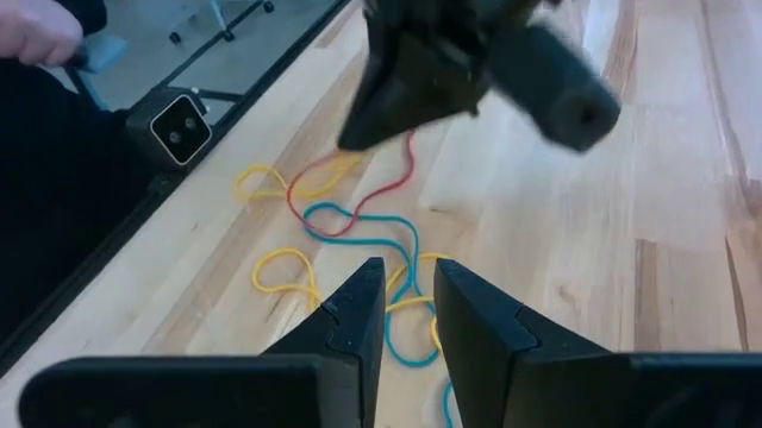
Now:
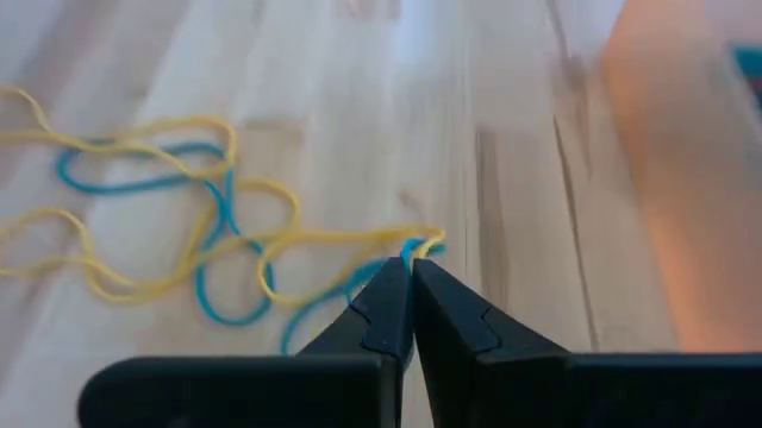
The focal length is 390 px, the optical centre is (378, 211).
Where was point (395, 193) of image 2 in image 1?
[554, 285]
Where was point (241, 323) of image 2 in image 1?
[414, 365]
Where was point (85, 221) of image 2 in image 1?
[312, 263]
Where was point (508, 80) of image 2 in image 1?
[675, 199]
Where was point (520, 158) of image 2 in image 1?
[683, 274]
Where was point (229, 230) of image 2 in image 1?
[413, 289]
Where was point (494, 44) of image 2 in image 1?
[662, 164]
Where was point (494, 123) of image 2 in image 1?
[657, 237]
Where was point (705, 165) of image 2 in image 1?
out of view
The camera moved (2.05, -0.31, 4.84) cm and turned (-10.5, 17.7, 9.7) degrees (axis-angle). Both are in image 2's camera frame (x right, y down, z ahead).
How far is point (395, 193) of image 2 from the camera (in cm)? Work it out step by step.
In image 1: (554, 285)
Lens distortion: small
Corrected for the turn = (554, 285) rotated by (10.5, -17.7, -9.7) degrees = (425, 191)
Shift in x = 425 − 395 = 30 px
Pixels from centre = 425 − 378 = 47 px
Depth = (focal length × move right − pixels from centre × move ahead) / shift = (390 × 2.05 − 47 × 4.84) / 30 = (799.5 − 227.48) / 30 = 572.02 / 30 = 19.1 cm
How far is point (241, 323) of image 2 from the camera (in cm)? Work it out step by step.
In image 1: (414, 365)
Lens distortion: small
Corrected for the turn = (414, 365) rotated by (10.5, -17.7, -9.7) degrees = (312, 290)
Shift in x = 312 − 241 = 71 px
Pixels from centre = 312 − 378 = -66 px
Depth = (focal length × move right − pixels from centre × move ahead) / shift = (390 × 2.05 − (-66) × 4.84) / 71 = (799.5 − (-319.44)) / 71 = 1118.94 / 71 = 15.8 cm
